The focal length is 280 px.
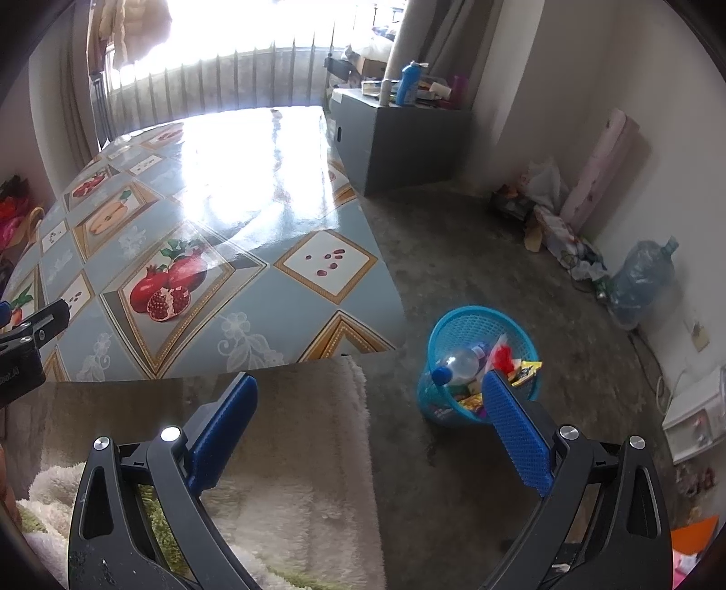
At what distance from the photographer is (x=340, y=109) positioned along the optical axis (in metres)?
0.977

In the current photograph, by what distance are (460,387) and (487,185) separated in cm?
112.3

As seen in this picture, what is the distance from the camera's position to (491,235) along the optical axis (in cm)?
109.1

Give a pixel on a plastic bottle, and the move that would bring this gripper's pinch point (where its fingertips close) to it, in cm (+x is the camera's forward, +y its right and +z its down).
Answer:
(458, 361), offset (36.1, 16.0, 7.9)

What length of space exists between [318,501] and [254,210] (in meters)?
0.285

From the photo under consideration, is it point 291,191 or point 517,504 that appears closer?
point 291,191

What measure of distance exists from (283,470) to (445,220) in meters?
1.090

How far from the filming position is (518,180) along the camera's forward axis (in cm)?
120.7

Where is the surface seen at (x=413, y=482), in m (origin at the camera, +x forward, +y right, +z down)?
(0.525, 0.095, 0.411)

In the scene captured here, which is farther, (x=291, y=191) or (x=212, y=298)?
(x=291, y=191)

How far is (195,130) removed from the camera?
16.31 inches

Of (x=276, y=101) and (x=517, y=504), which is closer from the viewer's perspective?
(x=517, y=504)

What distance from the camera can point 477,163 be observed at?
3.956 ft

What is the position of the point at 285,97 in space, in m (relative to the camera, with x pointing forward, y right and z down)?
(1.748, -0.692, -1.626)

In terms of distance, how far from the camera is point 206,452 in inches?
2.45

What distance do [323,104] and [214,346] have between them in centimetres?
239.9

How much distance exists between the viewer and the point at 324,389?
0.805ft

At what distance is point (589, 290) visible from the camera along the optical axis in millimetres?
1008
